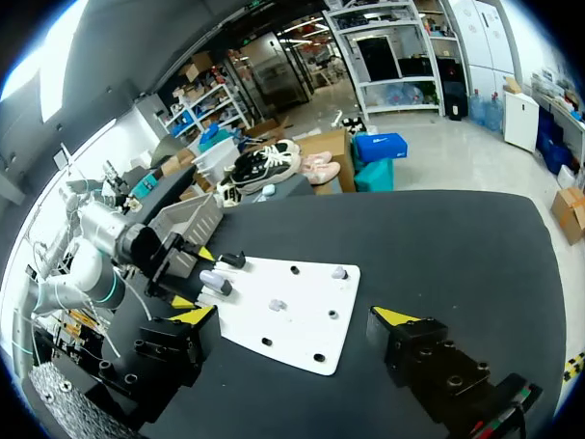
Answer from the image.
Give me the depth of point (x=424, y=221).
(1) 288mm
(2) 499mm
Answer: (1)
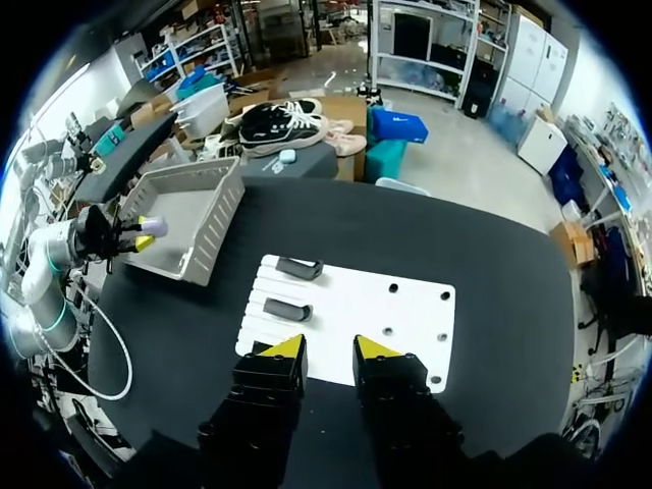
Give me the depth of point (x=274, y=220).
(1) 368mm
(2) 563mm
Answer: (1)
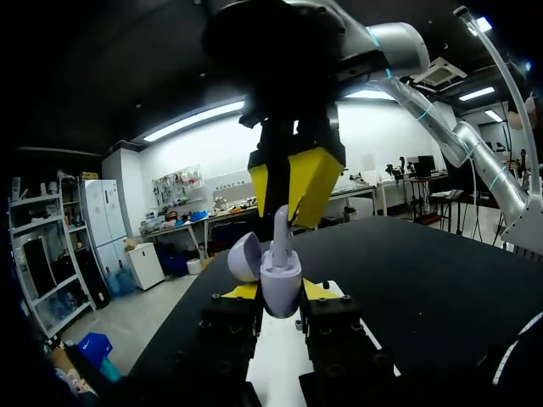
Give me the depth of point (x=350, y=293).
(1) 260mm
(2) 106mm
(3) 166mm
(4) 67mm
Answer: (1)
